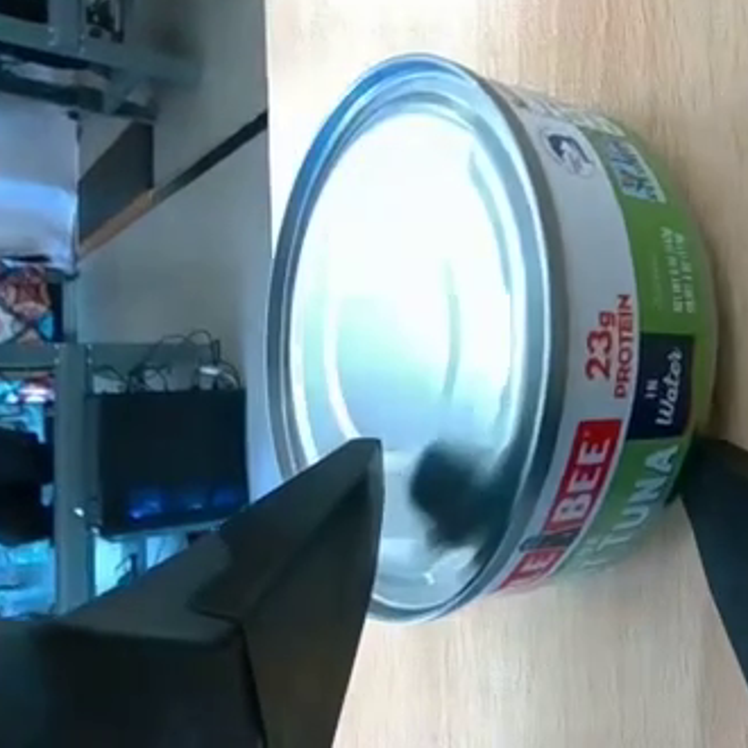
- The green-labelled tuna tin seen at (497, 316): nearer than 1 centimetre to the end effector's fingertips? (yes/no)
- no
